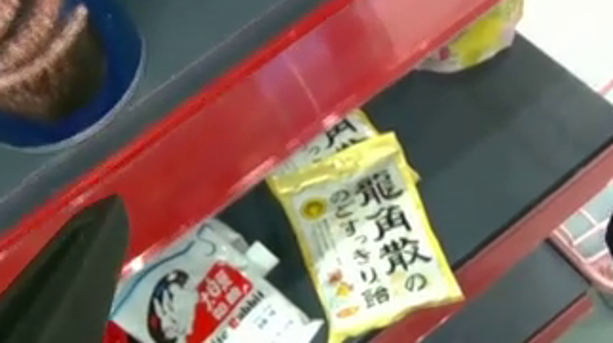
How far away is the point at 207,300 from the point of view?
1.928ft

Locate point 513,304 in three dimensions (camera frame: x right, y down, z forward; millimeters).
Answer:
(328, 211, 958)

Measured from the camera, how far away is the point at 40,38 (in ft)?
0.60

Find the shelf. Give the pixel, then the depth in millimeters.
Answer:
(270,95), 228 millimeters

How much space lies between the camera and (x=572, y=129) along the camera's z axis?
0.65 meters

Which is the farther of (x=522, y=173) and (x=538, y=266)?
(x=538, y=266)

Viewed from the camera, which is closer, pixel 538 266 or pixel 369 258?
pixel 369 258

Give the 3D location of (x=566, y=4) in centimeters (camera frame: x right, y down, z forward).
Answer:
(52.6, -33.2, 128.9)

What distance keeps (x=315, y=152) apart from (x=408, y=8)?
0.43 metres

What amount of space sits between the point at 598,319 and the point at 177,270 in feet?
2.52

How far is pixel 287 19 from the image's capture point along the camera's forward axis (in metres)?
0.22

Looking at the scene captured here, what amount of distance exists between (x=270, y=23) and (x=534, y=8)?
120.9 centimetres

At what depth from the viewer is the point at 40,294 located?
0.10 metres

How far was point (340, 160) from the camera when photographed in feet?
2.16

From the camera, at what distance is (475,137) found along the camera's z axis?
0.67 meters

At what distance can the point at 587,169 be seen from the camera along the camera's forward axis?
2.089 ft

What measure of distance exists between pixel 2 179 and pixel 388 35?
144 millimetres

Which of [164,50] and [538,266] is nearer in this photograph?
[164,50]
